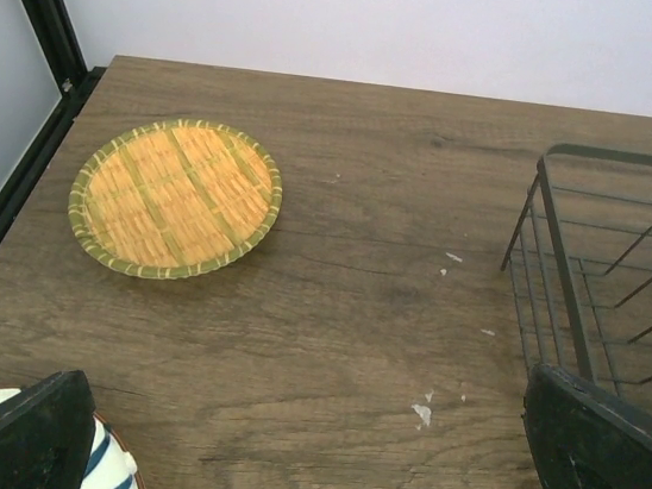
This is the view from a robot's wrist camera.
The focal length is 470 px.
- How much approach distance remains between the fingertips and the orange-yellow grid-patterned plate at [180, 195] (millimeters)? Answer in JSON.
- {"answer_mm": 319}
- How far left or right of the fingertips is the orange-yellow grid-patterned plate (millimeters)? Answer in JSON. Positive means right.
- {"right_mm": -113}
